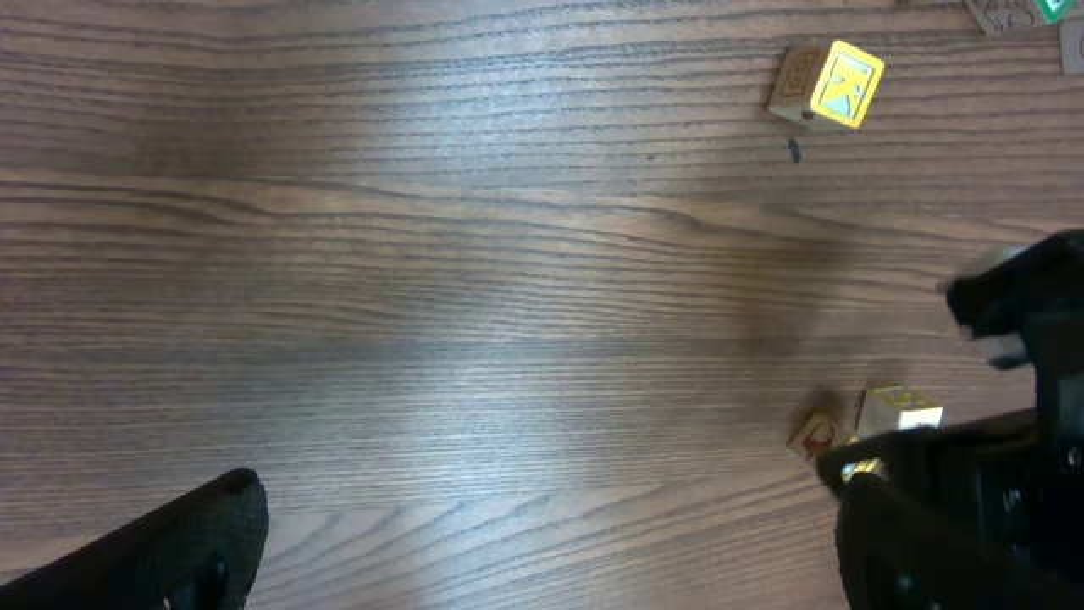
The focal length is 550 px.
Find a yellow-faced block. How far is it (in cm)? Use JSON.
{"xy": [830, 73], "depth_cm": 23.4}
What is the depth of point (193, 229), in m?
0.218
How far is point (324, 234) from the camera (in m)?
0.232
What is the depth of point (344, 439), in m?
0.263
